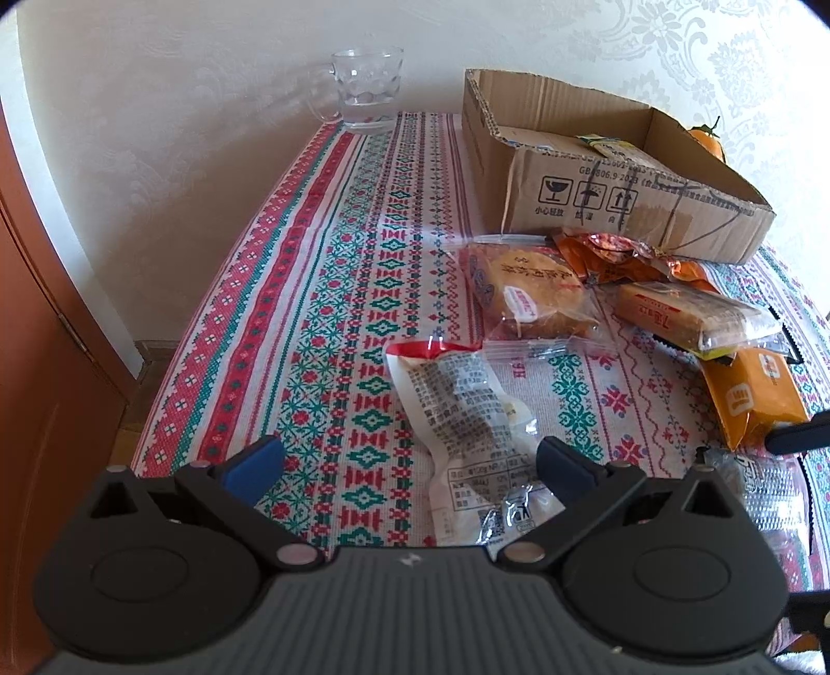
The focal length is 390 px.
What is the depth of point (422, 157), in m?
0.340
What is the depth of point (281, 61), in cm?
37.0
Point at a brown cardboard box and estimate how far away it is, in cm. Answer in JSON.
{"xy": [540, 179], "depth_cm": 20.9}
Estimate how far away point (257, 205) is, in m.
0.538
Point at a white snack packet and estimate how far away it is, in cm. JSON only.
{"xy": [480, 434], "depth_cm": 14.0}
